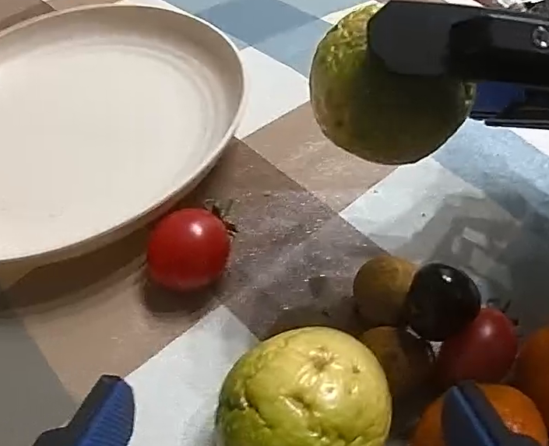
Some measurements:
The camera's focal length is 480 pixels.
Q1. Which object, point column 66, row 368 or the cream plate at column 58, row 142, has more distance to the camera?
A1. cream plate at column 58, row 142

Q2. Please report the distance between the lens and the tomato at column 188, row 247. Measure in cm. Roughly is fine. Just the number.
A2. 16

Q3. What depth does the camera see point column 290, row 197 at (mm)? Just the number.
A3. 212

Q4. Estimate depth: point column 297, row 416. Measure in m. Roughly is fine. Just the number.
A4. 0.11

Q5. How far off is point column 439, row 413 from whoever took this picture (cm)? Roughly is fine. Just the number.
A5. 13

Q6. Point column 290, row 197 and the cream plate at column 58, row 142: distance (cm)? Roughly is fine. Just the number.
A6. 12

